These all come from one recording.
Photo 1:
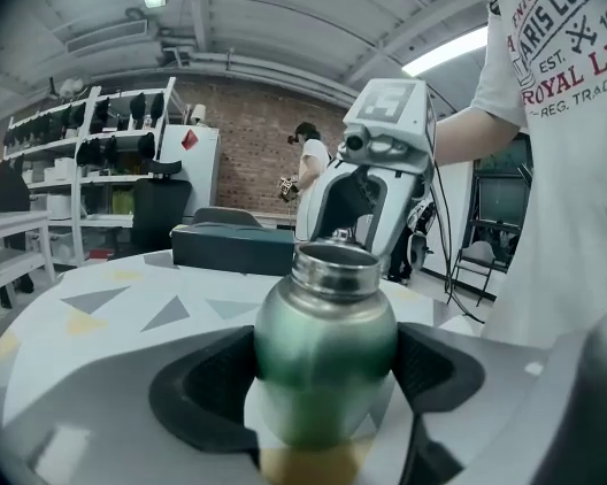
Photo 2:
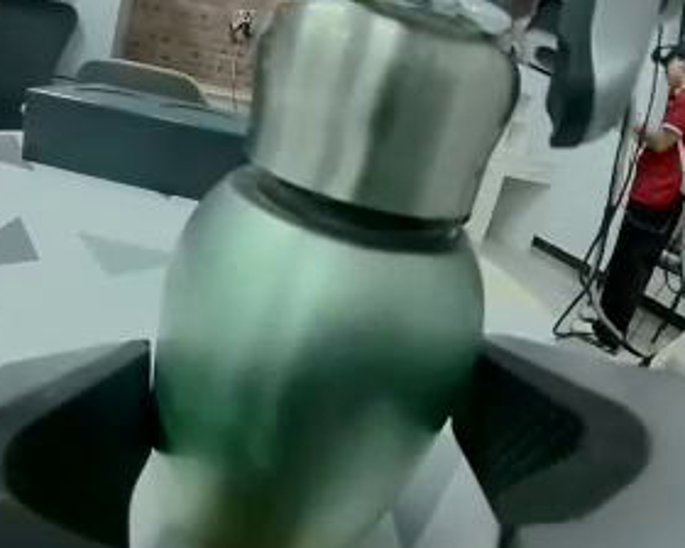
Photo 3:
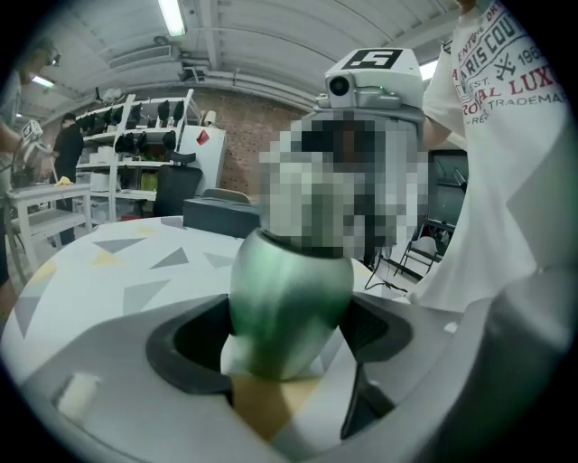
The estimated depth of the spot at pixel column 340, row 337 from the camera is 110 millimeters.
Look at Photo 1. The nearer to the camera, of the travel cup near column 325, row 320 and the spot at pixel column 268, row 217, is the travel cup near column 325, row 320.
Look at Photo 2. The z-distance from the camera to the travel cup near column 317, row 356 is 81 millimeters.
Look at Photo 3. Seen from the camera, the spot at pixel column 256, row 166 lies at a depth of 2177 millimeters.
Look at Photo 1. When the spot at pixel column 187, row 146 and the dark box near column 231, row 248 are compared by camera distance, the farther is the spot at pixel column 187, row 146.
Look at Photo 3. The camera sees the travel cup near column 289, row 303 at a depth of 72 millimeters.
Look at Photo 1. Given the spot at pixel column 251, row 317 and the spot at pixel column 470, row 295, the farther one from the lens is the spot at pixel column 470, row 295.
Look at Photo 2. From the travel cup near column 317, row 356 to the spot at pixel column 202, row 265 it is 33 millimeters.
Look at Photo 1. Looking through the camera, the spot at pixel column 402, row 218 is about 137 millimeters away.
